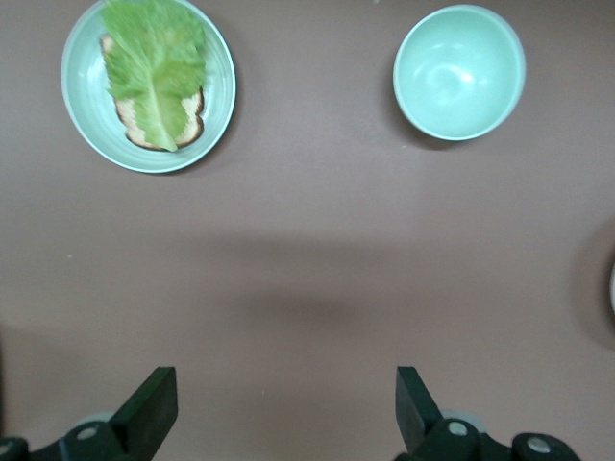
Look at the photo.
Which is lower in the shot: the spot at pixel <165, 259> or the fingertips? the fingertips
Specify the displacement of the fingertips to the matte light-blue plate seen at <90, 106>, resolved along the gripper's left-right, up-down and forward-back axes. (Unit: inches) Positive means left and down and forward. [9.9, -7.5, 11.5]
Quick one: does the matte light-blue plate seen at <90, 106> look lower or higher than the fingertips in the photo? higher
